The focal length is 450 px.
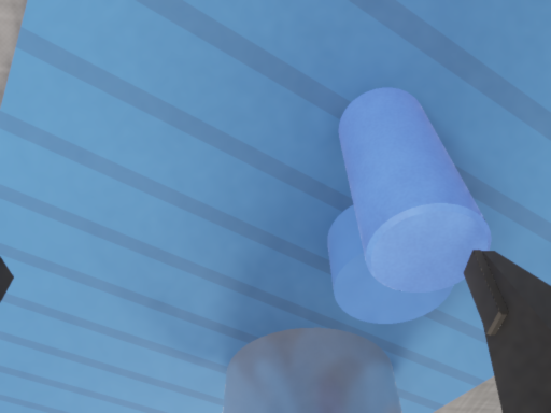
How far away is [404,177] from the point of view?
103 millimetres

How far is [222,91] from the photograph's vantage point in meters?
0.142

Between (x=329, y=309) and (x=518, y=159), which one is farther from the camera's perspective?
(x=329, y=309)

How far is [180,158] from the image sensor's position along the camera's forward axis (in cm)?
15.7

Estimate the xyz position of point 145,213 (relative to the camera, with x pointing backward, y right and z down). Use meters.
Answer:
(-0.173, -0.050, 0.003)

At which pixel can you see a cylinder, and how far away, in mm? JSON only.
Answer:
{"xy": [407, 195], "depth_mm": 98}

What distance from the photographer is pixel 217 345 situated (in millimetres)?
226

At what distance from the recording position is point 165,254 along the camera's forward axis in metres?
0.186

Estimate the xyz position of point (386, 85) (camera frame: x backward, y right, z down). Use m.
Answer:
(-0.140, 0.035, -0.038)

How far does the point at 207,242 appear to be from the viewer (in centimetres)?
18.2

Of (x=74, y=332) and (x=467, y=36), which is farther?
(x=74, y=332)

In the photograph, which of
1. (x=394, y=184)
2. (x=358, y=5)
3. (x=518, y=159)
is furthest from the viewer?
(x=518, y=159)

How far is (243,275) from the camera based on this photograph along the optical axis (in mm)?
194

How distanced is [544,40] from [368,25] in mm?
52

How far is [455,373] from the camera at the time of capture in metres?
0.241

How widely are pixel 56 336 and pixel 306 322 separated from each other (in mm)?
123

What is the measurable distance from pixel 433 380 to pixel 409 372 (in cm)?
1.6

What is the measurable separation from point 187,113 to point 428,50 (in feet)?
0.252
